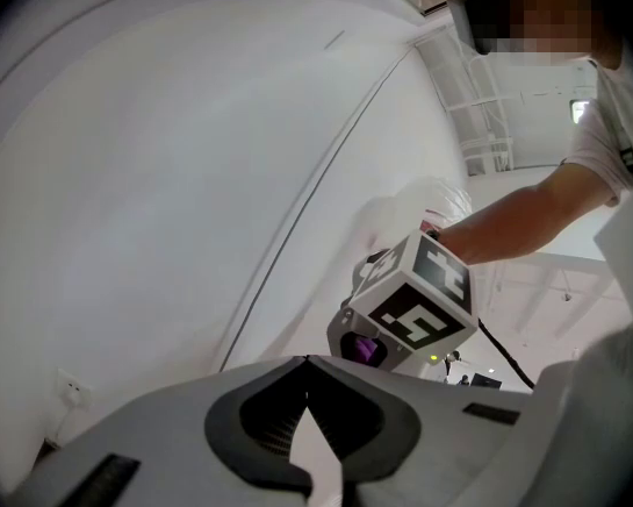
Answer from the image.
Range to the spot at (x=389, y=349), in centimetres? About 16.7 cm.
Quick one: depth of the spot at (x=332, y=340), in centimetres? About 19.9 cm.
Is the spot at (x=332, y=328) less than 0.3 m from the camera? Yep.
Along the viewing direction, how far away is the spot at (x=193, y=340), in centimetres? About 26.2 cm.
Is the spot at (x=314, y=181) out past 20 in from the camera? Nope.
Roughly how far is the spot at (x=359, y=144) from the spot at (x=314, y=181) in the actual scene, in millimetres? About 231 mm.
